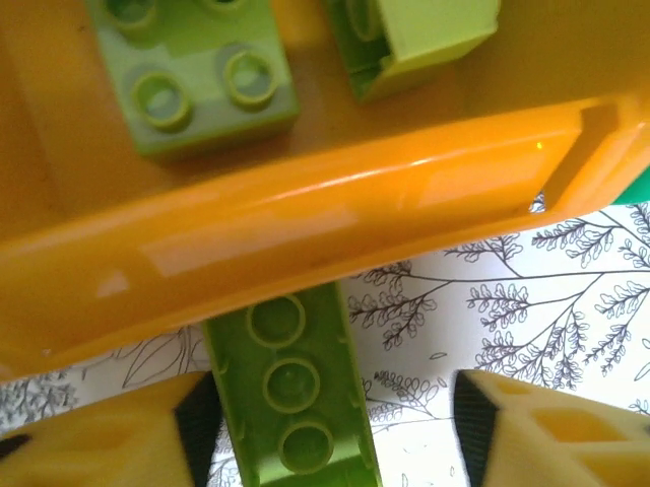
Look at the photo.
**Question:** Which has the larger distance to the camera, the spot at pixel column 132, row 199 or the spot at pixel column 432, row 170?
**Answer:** the spot at pixel column 132, row 199

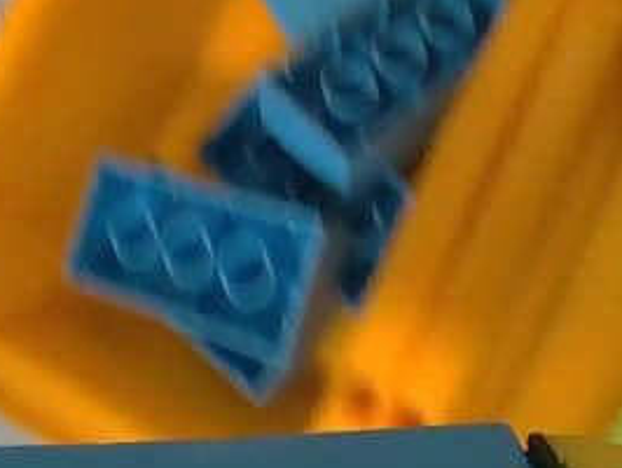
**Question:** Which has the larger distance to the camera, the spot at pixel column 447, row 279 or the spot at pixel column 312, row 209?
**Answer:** the spot at pixel column 312, row 209

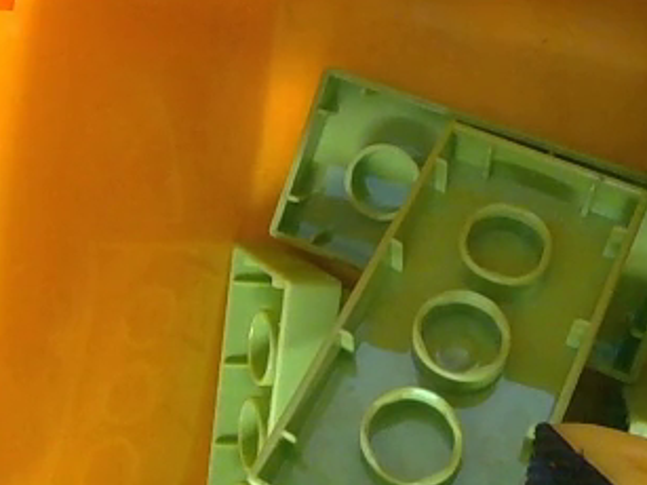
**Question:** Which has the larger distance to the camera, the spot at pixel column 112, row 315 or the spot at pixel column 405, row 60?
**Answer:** the spot at pixel column 405, row 60

